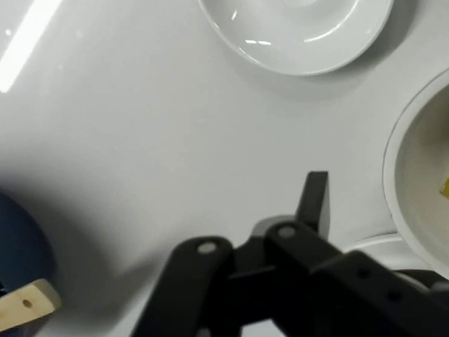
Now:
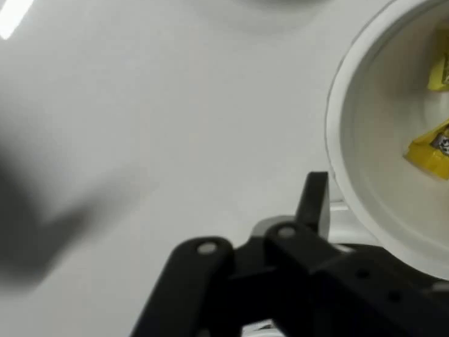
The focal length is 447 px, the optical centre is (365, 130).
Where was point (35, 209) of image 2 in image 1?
[110, 262]
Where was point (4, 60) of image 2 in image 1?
[88, 136]
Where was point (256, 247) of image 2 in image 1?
on the gripper
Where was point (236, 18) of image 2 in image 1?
[292, 89]
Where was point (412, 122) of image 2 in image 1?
[446, 164]
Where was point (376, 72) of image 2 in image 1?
[419, 130]
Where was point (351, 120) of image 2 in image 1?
[401, 169]
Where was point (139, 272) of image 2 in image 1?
hidden
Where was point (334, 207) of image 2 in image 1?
[384, 239]
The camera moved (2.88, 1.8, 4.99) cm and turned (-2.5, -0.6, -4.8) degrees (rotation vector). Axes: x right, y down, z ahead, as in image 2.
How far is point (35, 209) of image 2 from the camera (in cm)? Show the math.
Match in image 1: (110, 262)
Lens distortion: small
Corrected for the turn = (110, 262) rotated by (2.5, 0.6, 4.8) degrees = (110, 219)
Shift in x = 110 - 35 = 75 px
Pixels from centre = 110 - 365 = -255 px
Depth = (focal length * move right - pixels from centre * move ahead) / shift = (447 * 2.88 - (-255) * 4.99) / 75 = (1287.36 - (-1272.45)) / 75 = 2559.81 / 75 = 34.1 cm
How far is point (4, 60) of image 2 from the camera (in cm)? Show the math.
Match in image 1: (88, 136)
Lens distortion: small
Corrected for the turn = (88, 136) rotated by (2.5, 0.6, 4.8) degrees = (95, 94)
Shift in x = 95 - 4 = 91 px
Pixels from centre = 95 - 365 = -270 px
Depth = (focal length * move right - pixels from centre * move ahead) / shift = (447 * 2.88 - (-270) * 4.99) / 91 = (1287.36 - (-1347.3)) / 91 = 2634.66 / 91 = 29.0 cm
